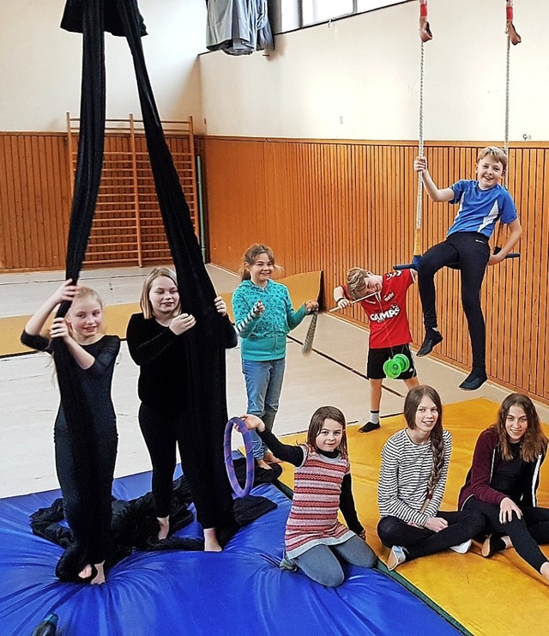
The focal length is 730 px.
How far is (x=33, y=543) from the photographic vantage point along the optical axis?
11.7 ft

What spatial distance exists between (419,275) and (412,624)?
5.59ft

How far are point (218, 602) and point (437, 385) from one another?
11.0 ft

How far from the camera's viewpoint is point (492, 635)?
2.81 m

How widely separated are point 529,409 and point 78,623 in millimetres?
2138

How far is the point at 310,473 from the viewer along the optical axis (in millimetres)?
3264

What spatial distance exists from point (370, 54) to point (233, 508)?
498 cm

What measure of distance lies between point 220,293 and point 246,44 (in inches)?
120

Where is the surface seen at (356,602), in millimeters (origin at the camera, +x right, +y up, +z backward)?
(340, -1182, -3049)

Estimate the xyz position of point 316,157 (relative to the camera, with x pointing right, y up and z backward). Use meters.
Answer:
(0.47, 1.82, -8.35)

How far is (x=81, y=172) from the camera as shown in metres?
3.01

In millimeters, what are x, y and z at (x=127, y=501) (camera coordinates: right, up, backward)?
(-759, -947, -3789)

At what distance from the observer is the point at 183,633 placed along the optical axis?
287cm

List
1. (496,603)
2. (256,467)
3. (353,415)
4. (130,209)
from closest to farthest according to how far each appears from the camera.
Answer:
(496,603)
(256,467)
(353,415)
(130,209)

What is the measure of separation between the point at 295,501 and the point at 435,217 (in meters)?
3.84

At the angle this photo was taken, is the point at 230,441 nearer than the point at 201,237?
Yes

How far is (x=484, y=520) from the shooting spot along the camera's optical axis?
3410mm

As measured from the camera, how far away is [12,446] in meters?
4.97

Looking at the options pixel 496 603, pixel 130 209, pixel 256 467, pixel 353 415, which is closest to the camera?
pixel 496 603

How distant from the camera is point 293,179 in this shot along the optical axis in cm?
894

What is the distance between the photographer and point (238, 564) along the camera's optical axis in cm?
334

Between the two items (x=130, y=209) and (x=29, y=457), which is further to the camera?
(x=130, y=209)

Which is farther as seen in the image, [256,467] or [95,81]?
[256,467]
